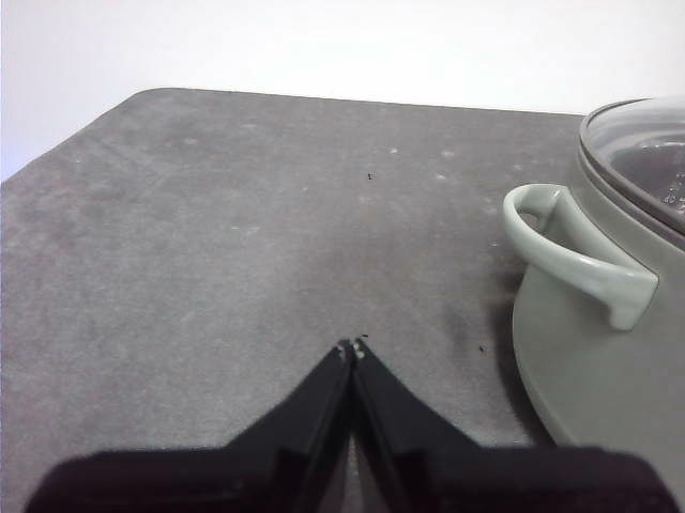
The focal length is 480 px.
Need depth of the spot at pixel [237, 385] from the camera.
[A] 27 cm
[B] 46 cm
A
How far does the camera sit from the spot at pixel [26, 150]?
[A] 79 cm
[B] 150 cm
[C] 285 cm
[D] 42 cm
A
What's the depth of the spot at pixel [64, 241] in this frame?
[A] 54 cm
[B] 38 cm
B
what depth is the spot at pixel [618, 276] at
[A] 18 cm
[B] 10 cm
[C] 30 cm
A
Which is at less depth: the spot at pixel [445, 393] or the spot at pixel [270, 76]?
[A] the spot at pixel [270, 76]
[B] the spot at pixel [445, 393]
B
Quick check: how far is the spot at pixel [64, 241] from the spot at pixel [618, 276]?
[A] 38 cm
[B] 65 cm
A
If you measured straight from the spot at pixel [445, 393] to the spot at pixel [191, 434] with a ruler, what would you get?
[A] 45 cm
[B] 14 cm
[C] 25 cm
B
